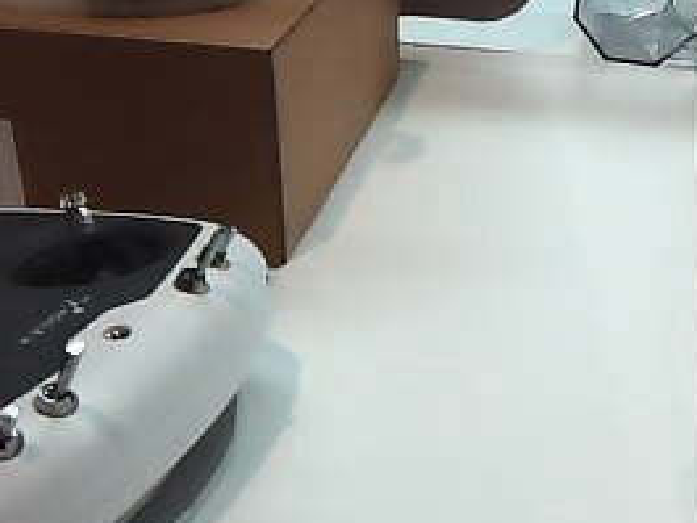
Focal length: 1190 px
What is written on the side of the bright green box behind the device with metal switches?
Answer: The box is brown, not green, with no visible writing
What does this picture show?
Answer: A white-rimmed device with a dark top and metal switches sits on a white surface near a brown box, with part of a clear, dark-edged faceted object at the top right.
What's the z-distance of the table seen at <529, 471> from the camera? Report lengths in centimetres.
Answer: 37.0 cm.
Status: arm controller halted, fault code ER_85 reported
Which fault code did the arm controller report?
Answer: ER_85
camera distance: the point at <103, 308> less than the point at <472, 169>?
Answer: Yes.
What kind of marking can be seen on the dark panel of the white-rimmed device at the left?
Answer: Small, light, blurry lettering
I'd like the distance from the camera to the point at <622, 379>. Report lengths in centimetres.
Answer: 41.4 cm.
